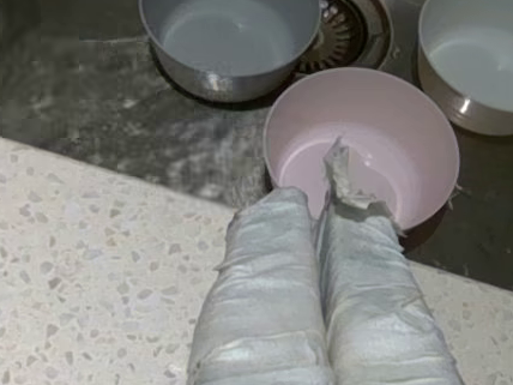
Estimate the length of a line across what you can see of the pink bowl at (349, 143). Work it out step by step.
True size ≈ 12.6 cm
Opposite edges: (265, 131), (458, 160)
Apparent size = √((458 - 265)² + (160 - 131)²) = 195 px
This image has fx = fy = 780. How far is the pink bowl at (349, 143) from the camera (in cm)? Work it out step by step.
Distance = focal length × true size / apparent size = 780 × 12.6 / 195 = 50.4 cm
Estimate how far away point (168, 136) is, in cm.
53.3
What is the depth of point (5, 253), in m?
0.23
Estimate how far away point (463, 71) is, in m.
0.57
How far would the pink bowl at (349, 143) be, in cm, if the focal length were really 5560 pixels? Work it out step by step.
Distance = focal length × true size / apparent size = 5560 × 12.6 / 195 = 359.3 cm
